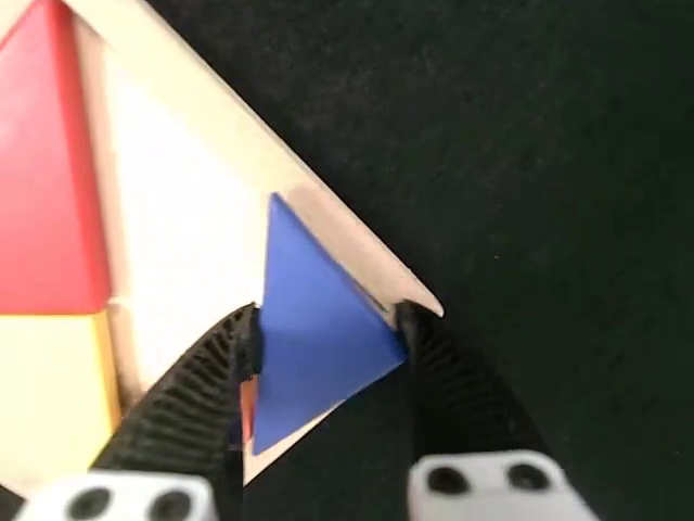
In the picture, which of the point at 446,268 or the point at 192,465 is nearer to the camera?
the point at 192,465

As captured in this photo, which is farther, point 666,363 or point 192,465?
point 666,363

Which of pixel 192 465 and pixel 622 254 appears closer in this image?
pixel 192 465

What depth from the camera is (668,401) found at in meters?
0.152

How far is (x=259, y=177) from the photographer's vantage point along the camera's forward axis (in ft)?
0.401

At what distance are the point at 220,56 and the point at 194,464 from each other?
8.6 centimetres

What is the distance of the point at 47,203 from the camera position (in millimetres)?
116

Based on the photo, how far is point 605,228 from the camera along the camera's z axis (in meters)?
0.132

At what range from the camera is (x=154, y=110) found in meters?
0.116

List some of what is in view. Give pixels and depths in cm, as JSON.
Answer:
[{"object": "red triangle", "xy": [45, 162], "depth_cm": 11.3}, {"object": "square wooden tray", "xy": [202, 98], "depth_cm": 11.5}, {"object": "blue triangle", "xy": [315, 326], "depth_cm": 12.3}]

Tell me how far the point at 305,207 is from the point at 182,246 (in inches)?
1.32

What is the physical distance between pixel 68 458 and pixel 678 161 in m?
0.184

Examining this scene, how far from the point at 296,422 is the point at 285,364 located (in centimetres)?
1.8

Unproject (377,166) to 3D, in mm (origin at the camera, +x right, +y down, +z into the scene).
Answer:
(9, -22, 124)

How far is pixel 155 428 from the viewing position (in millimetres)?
88

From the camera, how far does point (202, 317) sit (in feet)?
0.442

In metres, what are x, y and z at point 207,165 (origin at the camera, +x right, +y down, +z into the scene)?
(-0.033, -0.021, 0.121)

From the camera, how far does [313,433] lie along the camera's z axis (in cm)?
15.0
